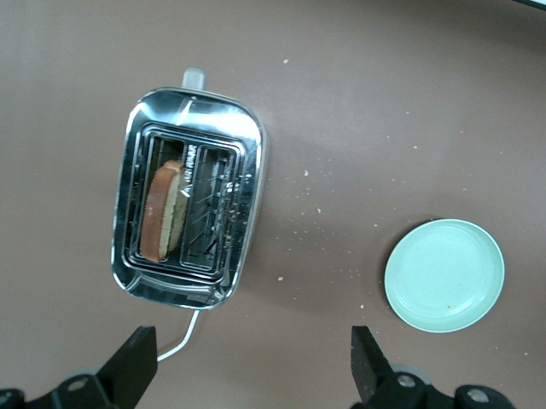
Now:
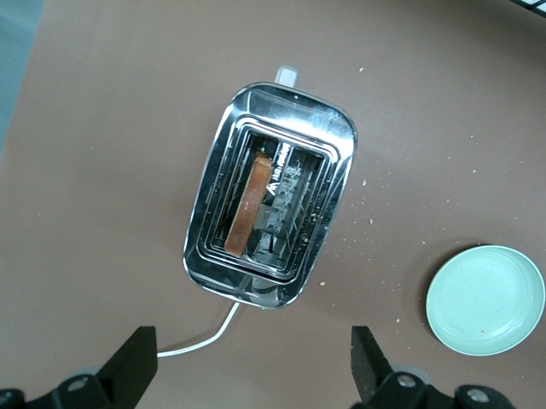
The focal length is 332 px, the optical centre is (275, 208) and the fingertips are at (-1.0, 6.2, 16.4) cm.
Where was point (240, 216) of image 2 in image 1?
[146, 221]
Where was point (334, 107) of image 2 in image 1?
[234, 103]
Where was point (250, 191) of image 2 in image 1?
[153, 196]
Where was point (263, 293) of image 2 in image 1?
[195, 294]
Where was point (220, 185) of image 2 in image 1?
[137, 194]
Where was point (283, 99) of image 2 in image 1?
[182, 101]
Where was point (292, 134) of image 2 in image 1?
[196, 134]
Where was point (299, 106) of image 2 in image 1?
[198, 106]
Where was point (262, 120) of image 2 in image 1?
[165, 125]
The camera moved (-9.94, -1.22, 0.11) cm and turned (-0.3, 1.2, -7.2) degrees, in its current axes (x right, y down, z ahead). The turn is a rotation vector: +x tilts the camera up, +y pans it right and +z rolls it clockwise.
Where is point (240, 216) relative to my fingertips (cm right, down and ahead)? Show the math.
In image 1: (146, 221)
Lens distortion: small
Without the rotation = (146, 221) rotated by (0.3, -1.2, 7.2) degrees = (137, 203)
Parallax in x = 137 - 240 = -103 px
Pixels from centre = 137 - 275 = -138 px
Depth = (focal length · move right - pixels from centre · move ahead) / parallax = (332 · (-9.94) - (-138) · 0.11) / (-103) = (-3300.08 - (-15.18)) / (-103) = -3284.9 / (-103) = 31.9 cm
Right of the camera = (x - centre x) · depth / focal length = (240 - 275) · 31.9 / 332 = -3.4 cm
Down from the camera = (y - centre y) · depth / focal length = (216 - 208) · 31.9 / 332 = 0.8 cm
From the fingertips = (right, down, depth) - fingertips = (-3.4, 0.8, 31.9) - (-1.0, 6.2, 16.4) = (-2.4, -5.4, 15.5) cm
Between the fingers? no
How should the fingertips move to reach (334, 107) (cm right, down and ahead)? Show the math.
In image 1: (234, 103)
Lens distortion: small
Without the rotation = (234, 103) rotated by (0.3, -1.2, 7.2) degrees = (241, 96)
Parallax in x = 241 - 334 = -93 px
Pixels from centre = 241 - 275 = -34 px
Depth = (focal length · move right - pixels from centre · move ahead) / parallax = (332 · (-9.94) - (-34) · 0.11) / (-93) = (-3300.08 - (-3.74)) / (-93) = -3296.34 / (-93) = 35.4 cm
Right of the camera = (x - centre x) · depth / focal length = (334 - 275) · 35.4 / 332 = 6.3 cm
Down from the camera = (y - centre y) · depth / focal length = (107 - 208) · 35.4 / 332 = -10.8 cm
From the fingertips = (right, down, depth) - fingertips = (6.3, -10.8, 35.4) - (-1.0, 6.2, 16.4) = (7.3, -17.0, 19.0) cm
Between the fingers? no
